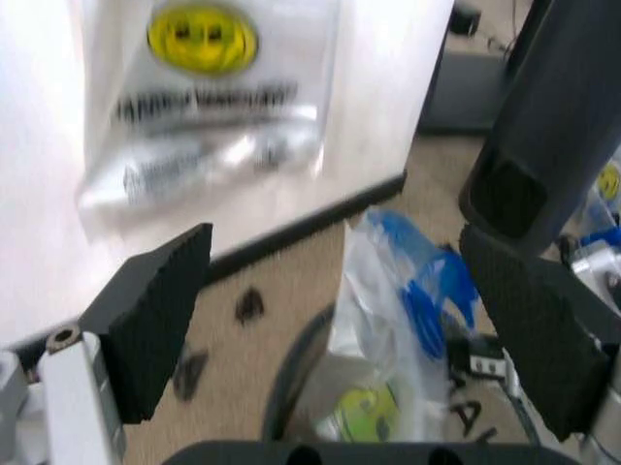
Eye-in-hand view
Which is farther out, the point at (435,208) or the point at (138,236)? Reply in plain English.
Out of the point at (435,208) and the point at (138,236), the one further from the camera is the point at (435,208).

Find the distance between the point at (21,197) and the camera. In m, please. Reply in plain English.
The point at (21,197) is at a depth of 0.364 m.

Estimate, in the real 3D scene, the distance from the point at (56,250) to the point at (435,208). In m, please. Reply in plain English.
distance from the point at (56,250) to the point at (435,208) is roughly 0.797 m

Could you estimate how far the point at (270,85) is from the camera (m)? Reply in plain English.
The distance between the camera and the point at (270,85) comes out to 0.419 m.

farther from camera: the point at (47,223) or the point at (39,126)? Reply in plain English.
When the point at (47,223) and the point at (39,126) are compared by camera distance, the farther is the point at (47,223).

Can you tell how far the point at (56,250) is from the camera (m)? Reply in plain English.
Seen from the camera, the point at (56,250) lies at a depth of 0.417 m.

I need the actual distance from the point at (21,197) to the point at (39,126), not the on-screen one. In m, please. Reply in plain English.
Straight-line distance, the point at (21,197) to the point at (39,126): 0.073 m.

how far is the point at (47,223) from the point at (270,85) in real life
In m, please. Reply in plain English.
From the point at (270,85) to the point at (47,223) it is 0.313 m.

